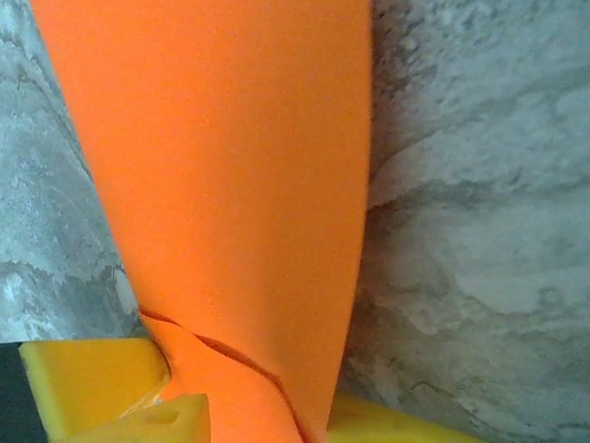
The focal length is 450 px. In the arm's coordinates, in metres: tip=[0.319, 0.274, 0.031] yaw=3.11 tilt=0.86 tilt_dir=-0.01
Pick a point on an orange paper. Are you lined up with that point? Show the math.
Orange paper: pixel (214, 83)
Going straight down, the gripper lands at: (286, 394)
Gap right in the picture: about -0.020 m
Gap up in the picture: about 0.063 m
Picture right, in the arm's axes = (cos(yaw), sin(yaw)) = (cos(3.11), sin(3.11)) = (-1.000, 0.032)
Picture up, in the arm's axes = (-sin(yaw), cos(yaw)) = (-0.032, -1.000)
Move = gap right * picture right + gap up * picture up = -0.020 * (-1.000, 0.032) + 0.063 * (-0.032, -1.000) = (0.018, -0.064) m
Target = tip + move = (0.319, 0.274) + (0.018, -0.064) = (0.337, 0.210) m
Length of the move = sqrt(0.018^2 + (-0.064)^2) = 0.066 m
Lined up (within 0.02 m)? 0.066 >= 0.02, so no
